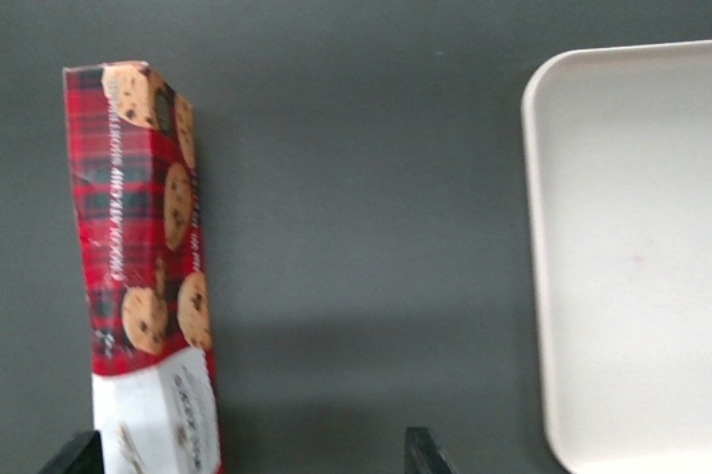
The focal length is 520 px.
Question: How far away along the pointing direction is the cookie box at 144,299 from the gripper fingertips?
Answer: 7.2cm.

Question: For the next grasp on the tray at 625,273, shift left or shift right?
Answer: Right.

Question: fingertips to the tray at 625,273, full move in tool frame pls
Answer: 21.9cm right, 2.2cm up, 15.5cm forward.

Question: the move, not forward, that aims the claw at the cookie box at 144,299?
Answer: 5.1cm left, 2.5cm up.

